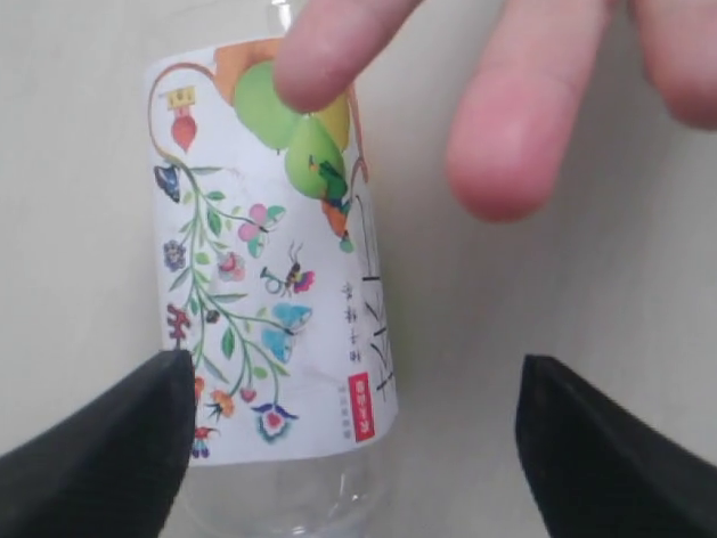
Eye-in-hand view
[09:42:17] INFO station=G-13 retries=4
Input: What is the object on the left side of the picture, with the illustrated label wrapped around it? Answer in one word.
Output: Bottle
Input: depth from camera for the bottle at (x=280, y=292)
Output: 14.5 cm
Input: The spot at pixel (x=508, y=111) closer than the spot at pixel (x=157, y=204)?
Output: yes
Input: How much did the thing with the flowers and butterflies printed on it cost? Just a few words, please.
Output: Can't tell from the photo.
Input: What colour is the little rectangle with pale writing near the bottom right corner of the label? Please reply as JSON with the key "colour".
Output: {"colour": "red"}
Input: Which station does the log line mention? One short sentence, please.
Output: The log line mentions station G-13.
